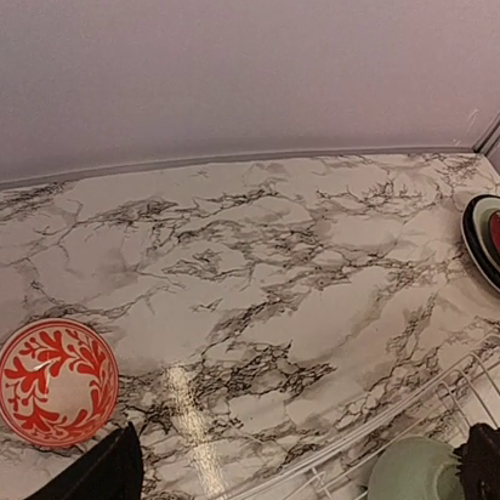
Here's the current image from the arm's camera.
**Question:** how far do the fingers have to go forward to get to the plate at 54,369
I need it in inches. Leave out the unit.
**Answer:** 7.2

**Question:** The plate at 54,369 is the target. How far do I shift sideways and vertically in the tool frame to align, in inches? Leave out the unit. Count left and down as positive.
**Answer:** +9.1, +6.2

